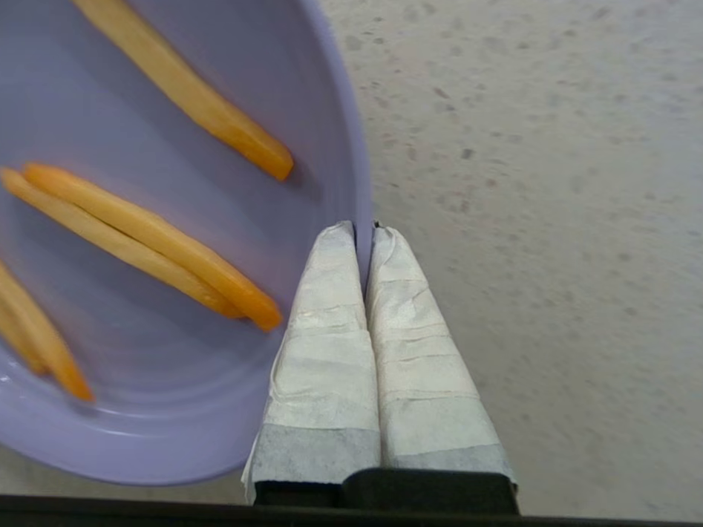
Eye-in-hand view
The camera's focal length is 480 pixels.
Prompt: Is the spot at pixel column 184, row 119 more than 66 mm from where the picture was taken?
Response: Yes.

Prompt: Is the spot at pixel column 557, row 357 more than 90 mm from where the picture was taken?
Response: Yes.

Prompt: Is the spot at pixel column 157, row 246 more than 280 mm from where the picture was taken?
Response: No.

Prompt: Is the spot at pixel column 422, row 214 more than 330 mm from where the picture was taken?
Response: No.

